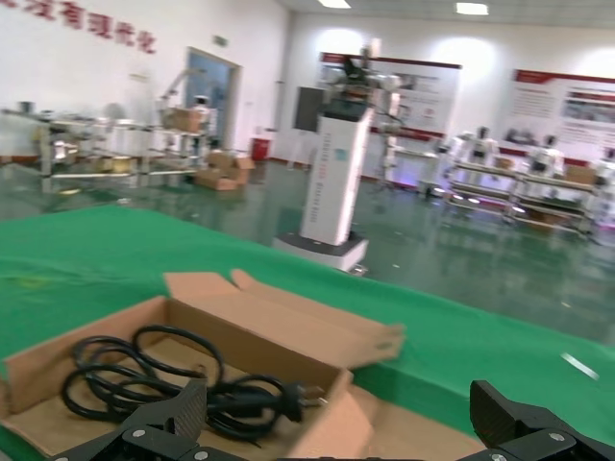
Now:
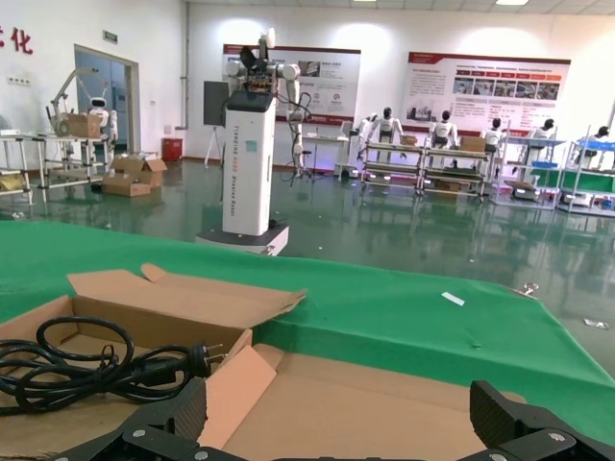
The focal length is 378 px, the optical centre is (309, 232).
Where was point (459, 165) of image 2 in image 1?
[560, 196]
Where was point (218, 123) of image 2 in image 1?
[308, 128]
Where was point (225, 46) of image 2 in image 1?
[323, 54]
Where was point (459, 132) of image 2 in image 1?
[564, 159]
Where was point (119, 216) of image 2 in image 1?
[205, 207]
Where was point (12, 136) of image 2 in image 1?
[127, 125]
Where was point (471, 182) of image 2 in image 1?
[571, 217]
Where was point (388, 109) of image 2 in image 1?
[484, 129]
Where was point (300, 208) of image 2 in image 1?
[377, 222]
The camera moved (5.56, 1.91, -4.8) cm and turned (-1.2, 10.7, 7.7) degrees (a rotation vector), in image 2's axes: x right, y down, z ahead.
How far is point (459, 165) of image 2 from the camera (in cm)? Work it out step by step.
In image 1: (560, 196)
Lens distortion: small
With the camera's turn undone = (560, 196) rotated by (1.2, -10.7, -7.7) degrees = (463, 166)
Disparity in x = 463 - 459 = 4 px, too small to triangulate
Depth: about 586.2 cm
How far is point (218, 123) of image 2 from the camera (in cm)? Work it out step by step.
In image 1: (308, 128)
Lens distortion: small
With the camera's turn undone = (308, 128) rotated by (1.2, -10.7, -7.7) degrees = (222, 123)
Disparity in x = 222 - 218 = 4 px, too small to triangulate
Depth: about 657.6 cm
